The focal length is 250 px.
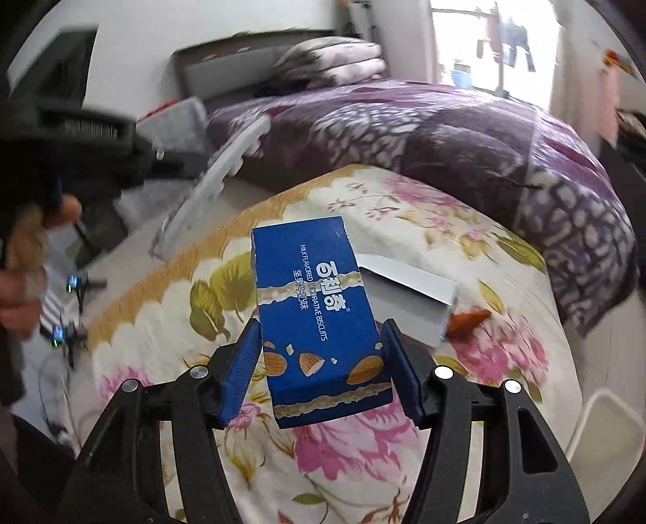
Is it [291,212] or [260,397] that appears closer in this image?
[260,397]

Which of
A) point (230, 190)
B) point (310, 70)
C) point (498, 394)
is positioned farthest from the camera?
point (310, 70)

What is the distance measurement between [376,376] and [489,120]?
2.378 feet

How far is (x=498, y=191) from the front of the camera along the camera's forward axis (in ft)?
1.13

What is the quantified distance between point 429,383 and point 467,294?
0.23m

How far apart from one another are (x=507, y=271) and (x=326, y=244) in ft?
0.92

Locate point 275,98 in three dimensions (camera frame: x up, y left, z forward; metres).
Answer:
(0.985, 0.281, 1.230)

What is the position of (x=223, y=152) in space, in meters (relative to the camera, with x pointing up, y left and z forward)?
(0.081, 0.073, 0.158)

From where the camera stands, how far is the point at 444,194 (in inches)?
16.23

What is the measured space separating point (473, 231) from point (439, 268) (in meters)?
0.11

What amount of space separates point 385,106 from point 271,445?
810 mm

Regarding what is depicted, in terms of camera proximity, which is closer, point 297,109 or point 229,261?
point 229,261

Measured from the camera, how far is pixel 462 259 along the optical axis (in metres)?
0.29

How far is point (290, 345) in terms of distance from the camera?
108 millimetres

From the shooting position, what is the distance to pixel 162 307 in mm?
310

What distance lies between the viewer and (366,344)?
109 millimetres

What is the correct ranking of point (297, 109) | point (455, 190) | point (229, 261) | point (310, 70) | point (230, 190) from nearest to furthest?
1. point (229, 261)
2. point (455, 190)
3. point (297, 109)
4. point (230, 190)
5. point (310, 70)

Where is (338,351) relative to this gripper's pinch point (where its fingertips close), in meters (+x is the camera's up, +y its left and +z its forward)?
(-0.003, -0.006, -0.022)

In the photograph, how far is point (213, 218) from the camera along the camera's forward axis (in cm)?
97.1

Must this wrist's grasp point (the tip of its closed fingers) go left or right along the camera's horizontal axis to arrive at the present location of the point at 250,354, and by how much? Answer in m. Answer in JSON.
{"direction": "left", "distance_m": 0.032}

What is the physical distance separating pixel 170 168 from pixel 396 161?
0.46 meters

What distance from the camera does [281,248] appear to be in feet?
0.45

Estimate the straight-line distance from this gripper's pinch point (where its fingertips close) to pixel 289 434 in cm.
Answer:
13.6

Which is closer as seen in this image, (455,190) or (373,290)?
(373,290)

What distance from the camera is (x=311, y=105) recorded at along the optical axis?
2.470ft

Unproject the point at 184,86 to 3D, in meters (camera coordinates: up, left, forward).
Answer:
(1.133, 0.890, 1.107)

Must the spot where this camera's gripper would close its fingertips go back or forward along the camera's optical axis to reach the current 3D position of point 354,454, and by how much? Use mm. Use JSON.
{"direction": "forward", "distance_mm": 37}
